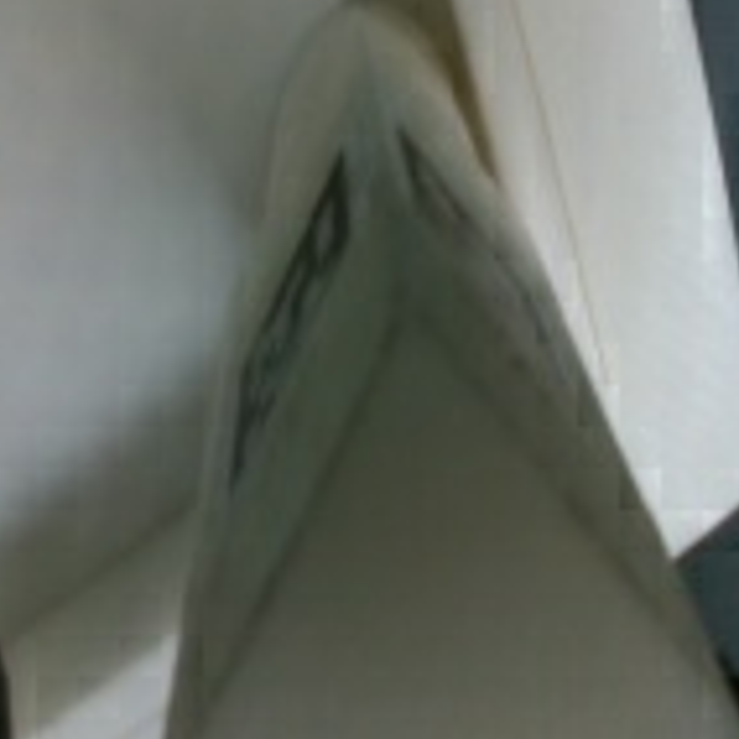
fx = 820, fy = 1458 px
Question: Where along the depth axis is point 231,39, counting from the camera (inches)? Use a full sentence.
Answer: Relative to the camera, point 231,39 sits at a depth of 5.4in.

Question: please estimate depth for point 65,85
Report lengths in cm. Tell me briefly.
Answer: The z-distance from the camera to point 65,85 is 13.6cm.

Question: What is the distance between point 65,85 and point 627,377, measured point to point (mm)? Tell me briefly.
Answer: The distance from point 65,85 to point 627,377 is 95mm.

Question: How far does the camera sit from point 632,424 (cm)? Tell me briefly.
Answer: The range from the camera to point 632,424 is 12.9cm.

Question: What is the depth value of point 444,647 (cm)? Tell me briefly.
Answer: Point 444,647 lies at roughly 6.2cm from the camera.

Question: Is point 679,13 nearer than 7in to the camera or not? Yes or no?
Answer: yes

